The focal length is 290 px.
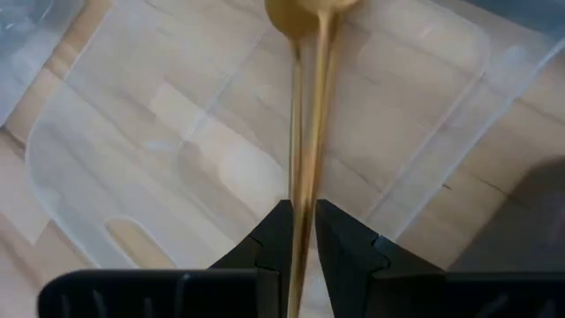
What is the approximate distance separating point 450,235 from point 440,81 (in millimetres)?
79

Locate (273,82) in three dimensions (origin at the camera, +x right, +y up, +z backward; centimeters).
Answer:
(-0.4, 4.7, -17.5)

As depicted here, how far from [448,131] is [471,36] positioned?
0.166 ft

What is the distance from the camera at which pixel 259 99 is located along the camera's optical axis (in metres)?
0.18

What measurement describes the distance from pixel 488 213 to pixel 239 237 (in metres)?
0.13

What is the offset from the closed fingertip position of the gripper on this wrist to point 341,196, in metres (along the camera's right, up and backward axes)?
(0.023, -0.001, -0.049)

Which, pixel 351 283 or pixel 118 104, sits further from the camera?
pixel 118 104

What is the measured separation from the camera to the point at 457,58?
0.487 ft

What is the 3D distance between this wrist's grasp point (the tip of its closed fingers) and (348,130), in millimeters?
68

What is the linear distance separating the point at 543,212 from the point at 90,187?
27.0cm

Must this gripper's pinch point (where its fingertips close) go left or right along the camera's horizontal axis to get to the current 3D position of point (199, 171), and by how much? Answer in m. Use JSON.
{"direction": "left", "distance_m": 0.062}

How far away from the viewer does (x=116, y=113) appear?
0.20 metres

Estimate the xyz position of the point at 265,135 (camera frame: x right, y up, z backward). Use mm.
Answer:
(-9, 15, -173)

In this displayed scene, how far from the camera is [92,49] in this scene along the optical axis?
0.708 feet

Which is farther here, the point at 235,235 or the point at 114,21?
the point at 114,21

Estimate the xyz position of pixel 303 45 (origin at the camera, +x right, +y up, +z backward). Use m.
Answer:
(0.013, 0.067, -0.168)

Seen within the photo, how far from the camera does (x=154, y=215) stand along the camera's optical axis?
19.0 centimetres

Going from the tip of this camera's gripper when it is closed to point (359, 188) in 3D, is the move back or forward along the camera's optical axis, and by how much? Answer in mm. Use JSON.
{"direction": "forward", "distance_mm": 47}

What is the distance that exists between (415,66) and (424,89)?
0.53 inches

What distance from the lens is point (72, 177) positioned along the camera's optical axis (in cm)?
21.1

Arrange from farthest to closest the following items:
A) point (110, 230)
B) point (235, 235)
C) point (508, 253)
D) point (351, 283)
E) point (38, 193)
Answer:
point (38, 193) > point (110, 230) > point (235, 235) > point (508, 253) > point (351, 283)

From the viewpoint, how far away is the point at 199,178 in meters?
0.18

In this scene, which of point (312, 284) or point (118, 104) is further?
point (118, 104)

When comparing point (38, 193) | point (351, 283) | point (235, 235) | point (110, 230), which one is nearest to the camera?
point (351, 283)

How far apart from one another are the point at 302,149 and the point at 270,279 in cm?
13.0

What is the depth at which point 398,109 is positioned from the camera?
15.4 cm

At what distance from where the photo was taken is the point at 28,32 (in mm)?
226
